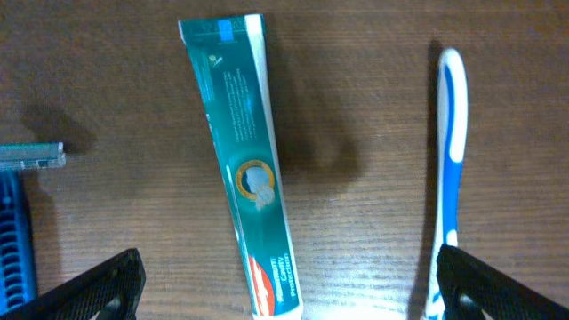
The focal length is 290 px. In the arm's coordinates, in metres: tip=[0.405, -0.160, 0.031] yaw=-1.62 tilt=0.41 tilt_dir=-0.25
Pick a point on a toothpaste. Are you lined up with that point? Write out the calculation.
Toothpaste: at (224, 41)
Going straight down, the gripper lands at: (277, 245)
Error right in the picture ≈ -0.021 m
Error up in the picture ≈ 0.083 m
Picture right, in the arm's axes = (cos(yaw), sin(yaw)) = (cos(-1.62), sin(-1.62)) = (-0.049, -0.999)
Picture up, in the arm's axes = (-sin(yaw), cos(yaw)) = (0.999, -0.049)
Move = error right × picture right + error up × picture up = -0.021 × (-0.049, -0.999) + 0.083 × (0.999, -0.049) = (0.084, 0.017) m
Target = tip + move = (0.405, -0.160) + (0.084, 0.017) = (0.489, -0.143) m
Length of the move = √(0.084² + 0.017²) = 0.086 m
Lined up (within 0.02 m)? 0.086 ≥ 0.02, so no
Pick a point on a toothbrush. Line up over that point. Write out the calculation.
Toothbrush: at (451, 85)
Going straight down, the gripper lands at: (277, 245)
Error right in the picture ≈ 0.076 m
Error up in the picture ≈ 0.066 m
Picture right, in the arm's axes = (cos(yaw), sin(yaw)) = (cos(-1.62), sin(-1.62)) = (-0.049, -0.999)
Picture up, in the arm's axes = (-sin(yaw), cos(yaw)) = (0.999, -0.049)
Move = error right × picture right + error up × picture up = 0.076 × (-0.049, -0.999) + 0.066 × (0.999, -0.049) = (0.062, -0.079) m
Target = tip + move = (0.405, -0.160) + (0.062, -0.079) = (0.467, -0.239) m
Length of the move = √(0.062² + (-0.079)²) = 0.100 m
Lined up before the move (within 0.02 m)? 0.100 ≥ 0.02, so no
